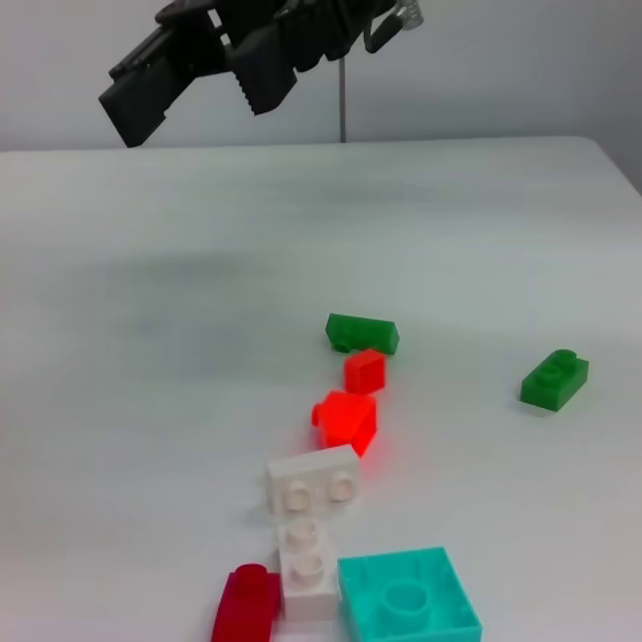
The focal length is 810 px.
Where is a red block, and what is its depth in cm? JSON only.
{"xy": [249, 605], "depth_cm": 22.4}
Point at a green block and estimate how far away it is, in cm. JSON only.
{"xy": [558, 377], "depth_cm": 32.9}
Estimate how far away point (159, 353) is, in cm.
39.6
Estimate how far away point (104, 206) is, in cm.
63.2
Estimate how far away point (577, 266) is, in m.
0.464
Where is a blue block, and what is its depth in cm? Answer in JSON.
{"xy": [401, 595], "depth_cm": 22.8}
